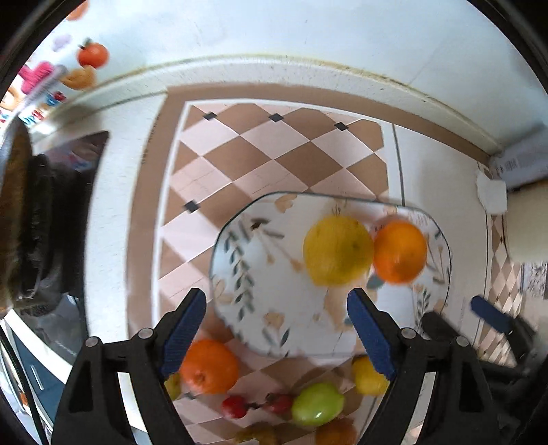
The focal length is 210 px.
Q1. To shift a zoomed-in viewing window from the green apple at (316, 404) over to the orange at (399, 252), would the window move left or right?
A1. Right

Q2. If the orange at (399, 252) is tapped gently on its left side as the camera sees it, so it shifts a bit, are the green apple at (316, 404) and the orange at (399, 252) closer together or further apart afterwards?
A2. Further apart

